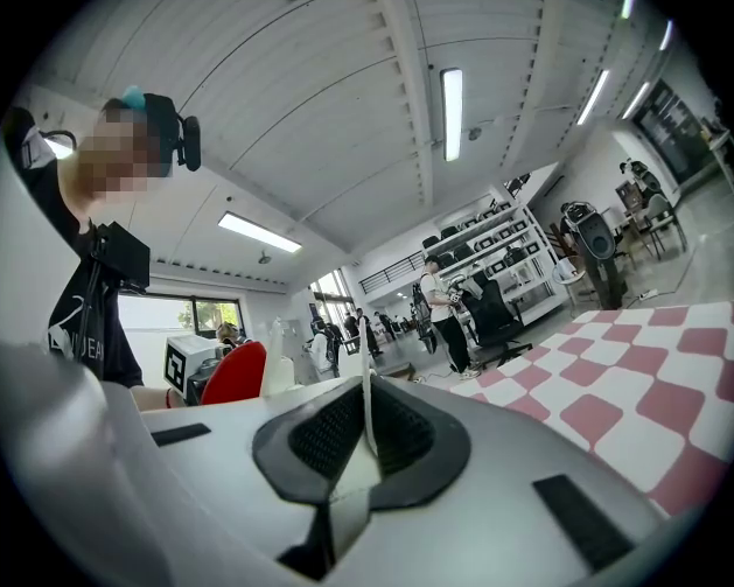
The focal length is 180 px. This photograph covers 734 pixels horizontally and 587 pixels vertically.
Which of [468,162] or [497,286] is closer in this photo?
[497,286]

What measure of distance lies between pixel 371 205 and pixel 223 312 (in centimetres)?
339.9

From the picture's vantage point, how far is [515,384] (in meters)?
0.287

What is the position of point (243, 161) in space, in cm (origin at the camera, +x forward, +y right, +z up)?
(126.8, -122.0, 129.2)

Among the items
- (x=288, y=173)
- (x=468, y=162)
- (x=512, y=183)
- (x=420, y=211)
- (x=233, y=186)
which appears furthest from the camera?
(x=512, y=183)

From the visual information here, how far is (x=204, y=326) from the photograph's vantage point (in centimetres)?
239.3

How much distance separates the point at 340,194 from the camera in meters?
2.273

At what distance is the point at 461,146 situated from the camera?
79.38 inches

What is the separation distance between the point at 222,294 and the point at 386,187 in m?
3.489

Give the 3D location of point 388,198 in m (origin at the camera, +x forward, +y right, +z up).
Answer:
(2.780, 0.360, 1.616)

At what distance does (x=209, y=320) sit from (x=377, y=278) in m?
3.961

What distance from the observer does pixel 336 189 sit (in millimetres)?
2192

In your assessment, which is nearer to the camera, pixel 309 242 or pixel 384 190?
pixel 384 190

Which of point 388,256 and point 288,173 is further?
point 388,256

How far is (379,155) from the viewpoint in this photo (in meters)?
1.885

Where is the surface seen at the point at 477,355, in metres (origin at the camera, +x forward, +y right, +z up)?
(2.090, 1.492, -0.841)

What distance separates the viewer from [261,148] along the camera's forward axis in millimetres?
1250

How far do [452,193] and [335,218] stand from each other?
2.435 m

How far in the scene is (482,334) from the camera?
1.904 m

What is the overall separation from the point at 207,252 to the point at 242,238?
619mm

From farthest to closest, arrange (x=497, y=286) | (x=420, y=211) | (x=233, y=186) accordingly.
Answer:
(x=420, y=211), (x=497, y=286), (x=233, y=186)

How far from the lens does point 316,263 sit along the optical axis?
3.943 m

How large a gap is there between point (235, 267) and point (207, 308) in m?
0.919
